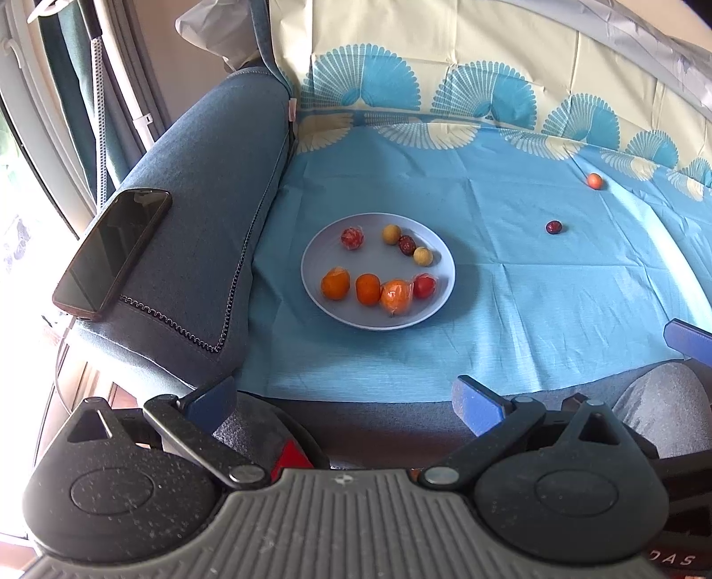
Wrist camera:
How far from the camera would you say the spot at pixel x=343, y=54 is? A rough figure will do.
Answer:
approx. 22 in
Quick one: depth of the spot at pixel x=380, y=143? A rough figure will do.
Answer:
approx. 25 in
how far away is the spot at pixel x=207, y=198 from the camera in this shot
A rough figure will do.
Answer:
approx. 14 in
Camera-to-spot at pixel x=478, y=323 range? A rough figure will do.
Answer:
approx. 15 in
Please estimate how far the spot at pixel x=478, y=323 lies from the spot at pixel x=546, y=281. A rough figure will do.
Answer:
approx. 6 in
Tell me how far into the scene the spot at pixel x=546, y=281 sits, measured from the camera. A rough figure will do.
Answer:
approx. 17 in
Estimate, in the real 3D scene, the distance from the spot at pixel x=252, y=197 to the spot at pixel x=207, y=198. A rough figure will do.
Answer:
approx. 4 in
